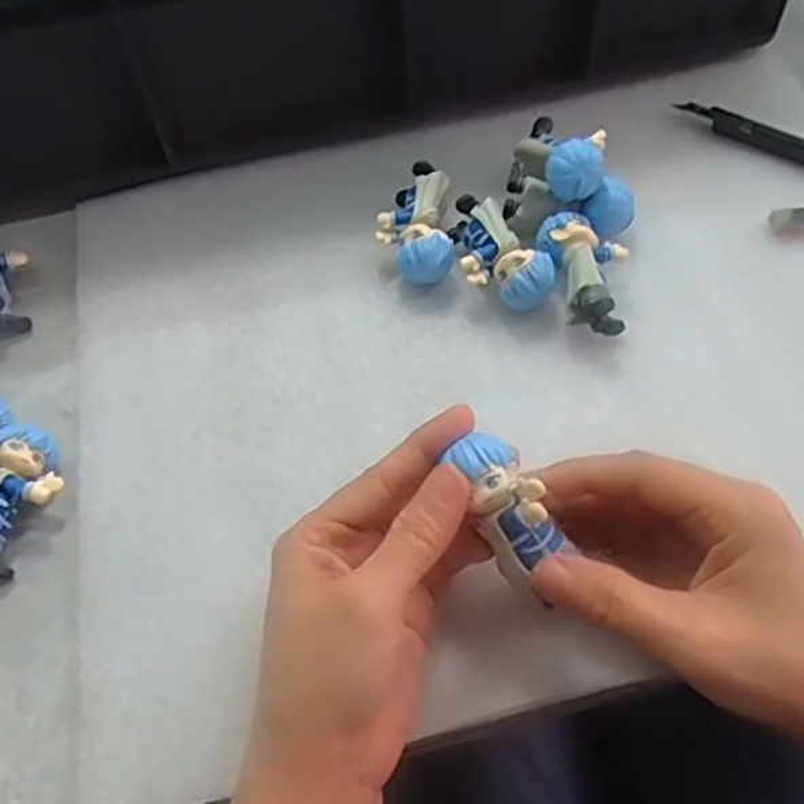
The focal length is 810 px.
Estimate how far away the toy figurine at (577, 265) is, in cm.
38.2
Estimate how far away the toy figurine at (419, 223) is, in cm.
40.2
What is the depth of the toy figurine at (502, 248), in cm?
38.9
